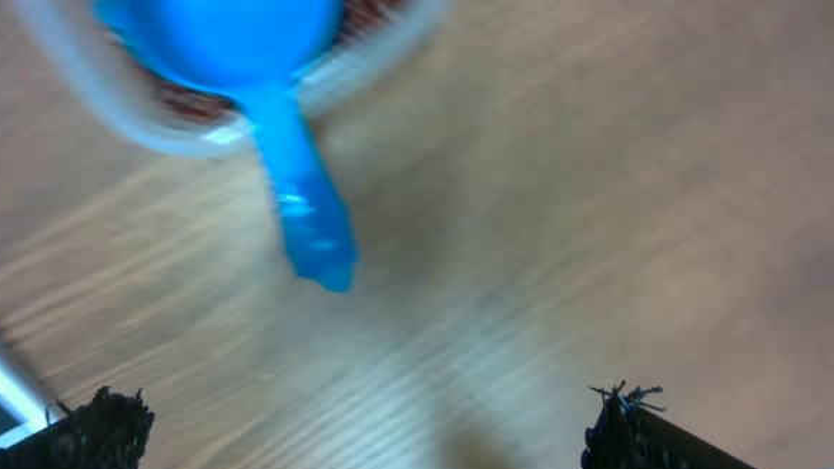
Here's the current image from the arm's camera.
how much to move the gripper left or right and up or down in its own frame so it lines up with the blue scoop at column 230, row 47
Go 6.6 centimeters left and 7.0 centimeters up.
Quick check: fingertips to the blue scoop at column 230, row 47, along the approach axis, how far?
Close to 15.8 centimeters.
